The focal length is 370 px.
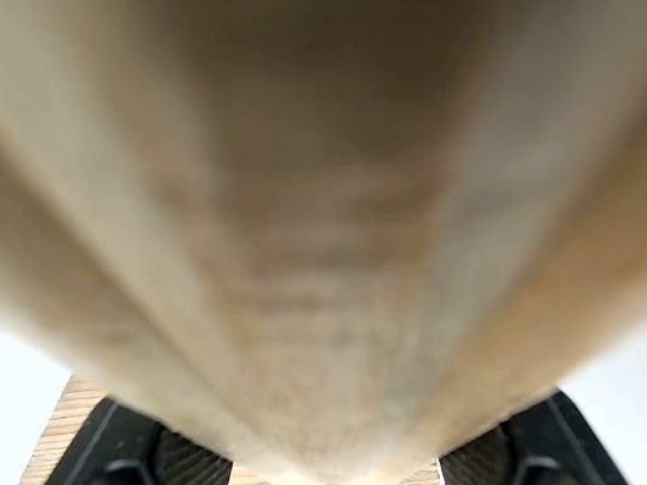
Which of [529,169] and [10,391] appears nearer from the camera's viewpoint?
[529,169]

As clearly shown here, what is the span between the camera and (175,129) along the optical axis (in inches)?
1.68

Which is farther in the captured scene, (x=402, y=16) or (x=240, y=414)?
(x=240, y=414)

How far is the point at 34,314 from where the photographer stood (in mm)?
63

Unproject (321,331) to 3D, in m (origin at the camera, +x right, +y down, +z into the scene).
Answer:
(0.000, 0.012, 0.050)

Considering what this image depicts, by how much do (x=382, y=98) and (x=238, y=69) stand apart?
0.015 meters

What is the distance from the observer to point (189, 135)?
4.3 centimetres

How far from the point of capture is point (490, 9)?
0.118ft

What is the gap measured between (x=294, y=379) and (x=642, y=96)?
5.3 cm

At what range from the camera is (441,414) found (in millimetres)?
58

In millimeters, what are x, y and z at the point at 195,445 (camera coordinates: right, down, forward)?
(-22, 34, 61)

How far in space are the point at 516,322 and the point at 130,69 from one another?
0.182 ft

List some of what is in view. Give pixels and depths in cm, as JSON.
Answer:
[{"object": "leg", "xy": [311, 223], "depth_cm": 4.4}]

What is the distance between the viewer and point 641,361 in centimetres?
20.8

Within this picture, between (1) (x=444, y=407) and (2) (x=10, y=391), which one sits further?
(2) (x=10, y=391)

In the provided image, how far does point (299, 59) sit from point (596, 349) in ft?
0.204

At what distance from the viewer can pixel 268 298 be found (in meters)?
0.048

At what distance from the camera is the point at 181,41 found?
0.128ft
